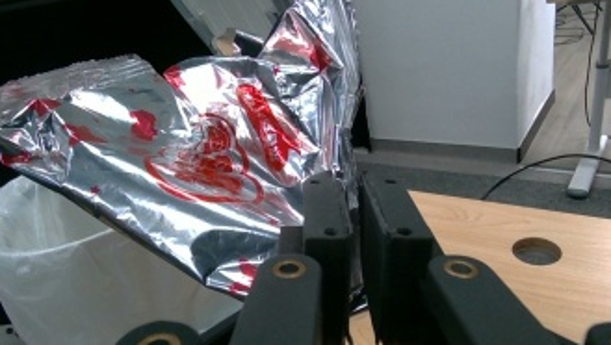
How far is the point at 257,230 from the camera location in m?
0.11

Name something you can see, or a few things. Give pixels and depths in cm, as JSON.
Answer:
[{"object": "foil", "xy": [190, 158], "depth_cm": 12.7}, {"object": "bag-lined bin", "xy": [78, 284], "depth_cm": 19.6}]

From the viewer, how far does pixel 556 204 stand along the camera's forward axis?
4.895 ft

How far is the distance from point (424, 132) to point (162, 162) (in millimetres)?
2013

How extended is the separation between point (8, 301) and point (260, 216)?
0.17 metres

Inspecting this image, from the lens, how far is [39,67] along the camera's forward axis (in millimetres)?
1022

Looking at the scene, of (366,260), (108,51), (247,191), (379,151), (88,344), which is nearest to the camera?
(366,260)

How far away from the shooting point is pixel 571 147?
5.960ft

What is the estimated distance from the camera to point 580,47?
3072 mm

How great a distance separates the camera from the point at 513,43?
1.60 m

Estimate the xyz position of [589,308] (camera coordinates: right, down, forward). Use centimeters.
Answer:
(26.5, 12.7, 36.4)

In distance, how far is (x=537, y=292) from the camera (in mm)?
396

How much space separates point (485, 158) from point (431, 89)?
0.41 m

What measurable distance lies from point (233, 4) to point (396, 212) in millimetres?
284

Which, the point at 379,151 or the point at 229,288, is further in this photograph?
the point at 379,151

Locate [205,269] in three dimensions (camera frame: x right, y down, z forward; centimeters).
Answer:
(-2.6, 2.6, 10.6)

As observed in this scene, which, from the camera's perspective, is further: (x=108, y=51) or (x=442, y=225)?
(x=108, y=51)

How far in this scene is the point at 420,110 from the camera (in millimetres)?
1971
